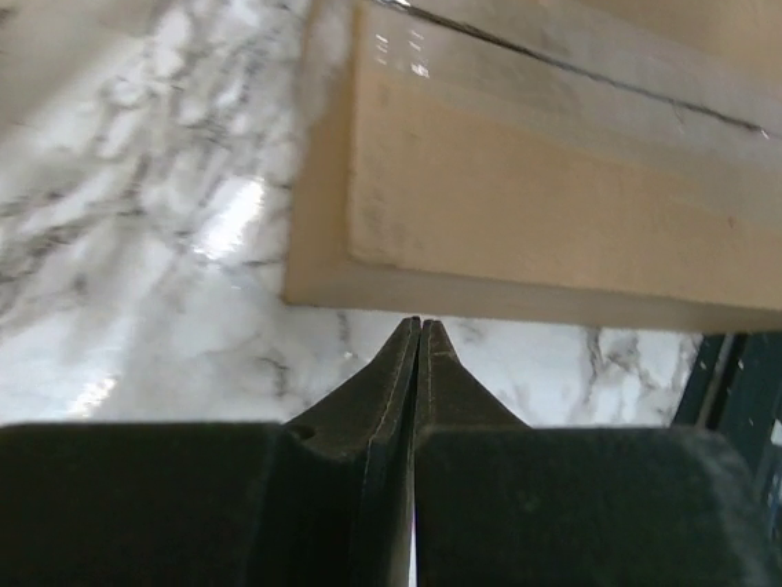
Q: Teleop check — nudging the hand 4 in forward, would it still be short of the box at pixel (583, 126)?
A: no
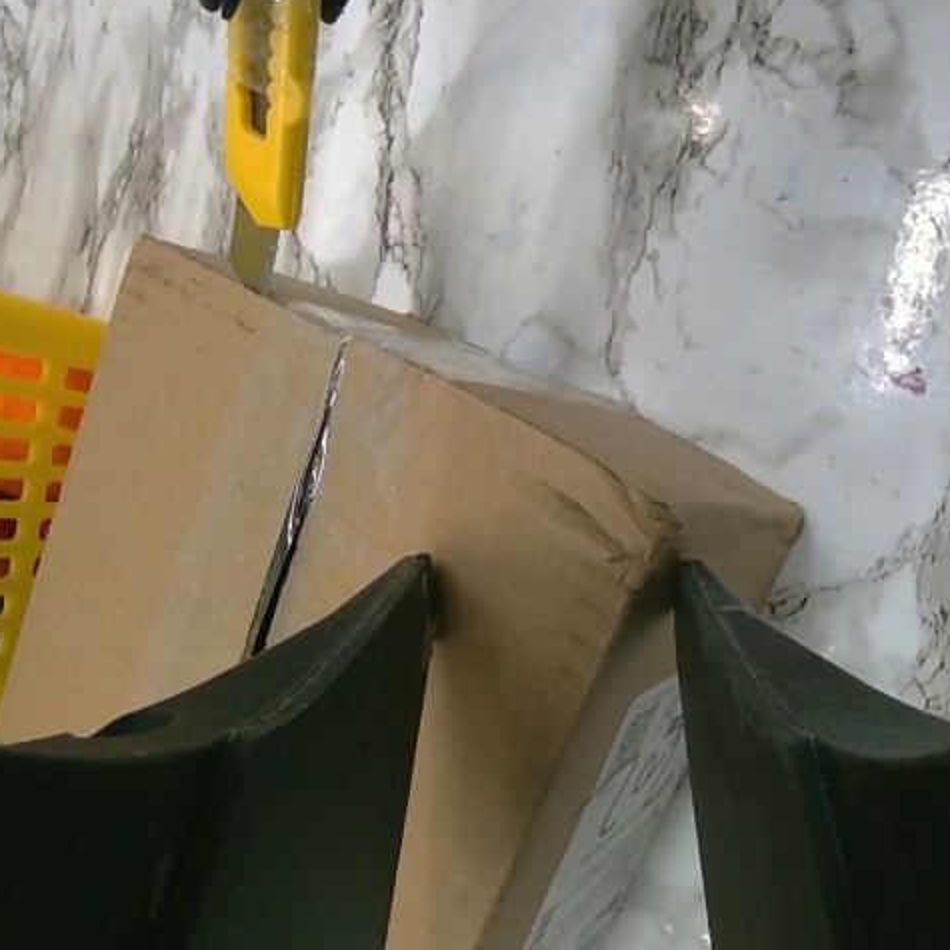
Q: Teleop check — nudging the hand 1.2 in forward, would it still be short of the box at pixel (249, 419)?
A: yes
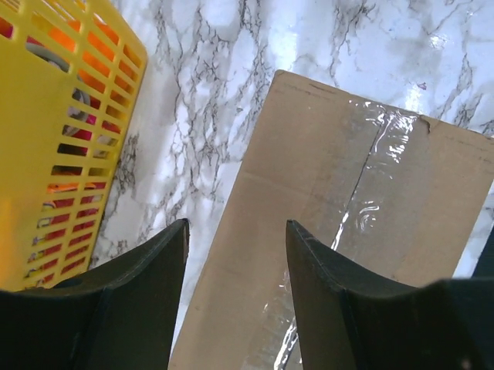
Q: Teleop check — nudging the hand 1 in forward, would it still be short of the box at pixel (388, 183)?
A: yes
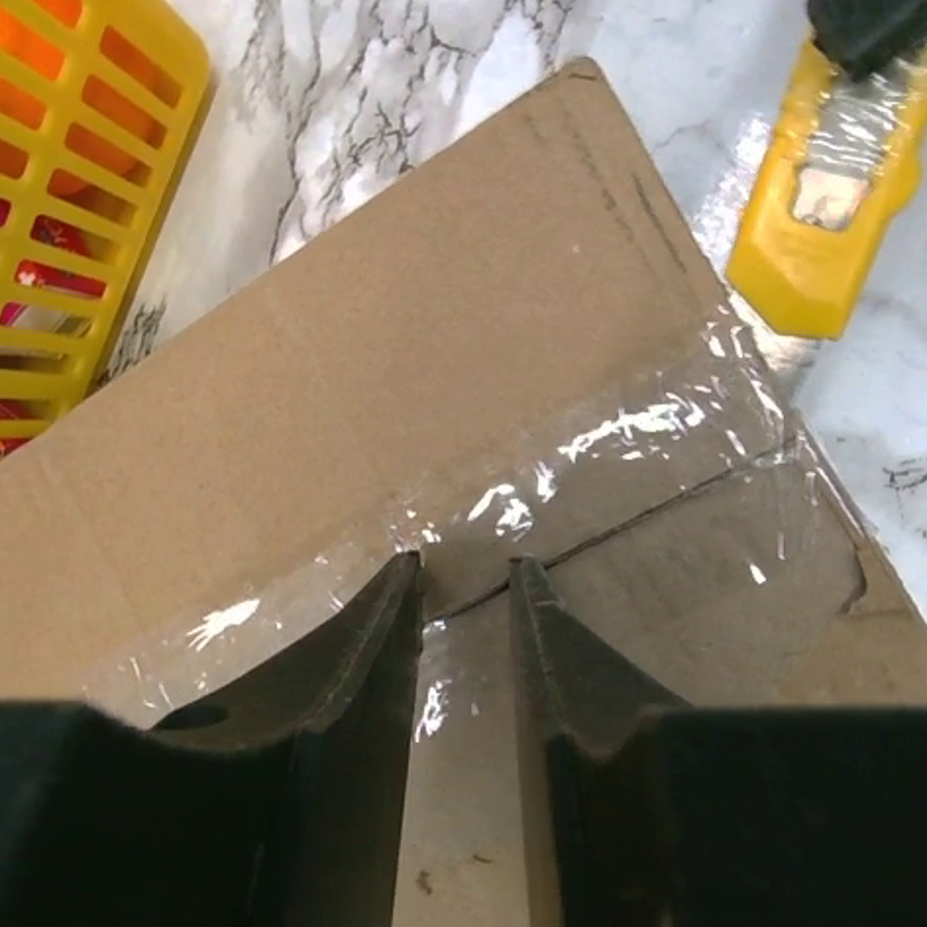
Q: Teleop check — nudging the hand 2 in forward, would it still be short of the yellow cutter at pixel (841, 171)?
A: no
